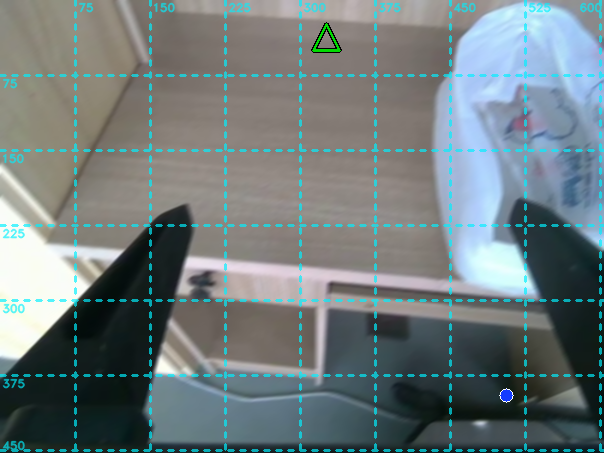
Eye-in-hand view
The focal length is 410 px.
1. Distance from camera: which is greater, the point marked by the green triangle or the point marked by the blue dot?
point marked by the blue dot
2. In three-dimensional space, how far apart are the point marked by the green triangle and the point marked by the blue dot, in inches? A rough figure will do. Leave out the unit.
37
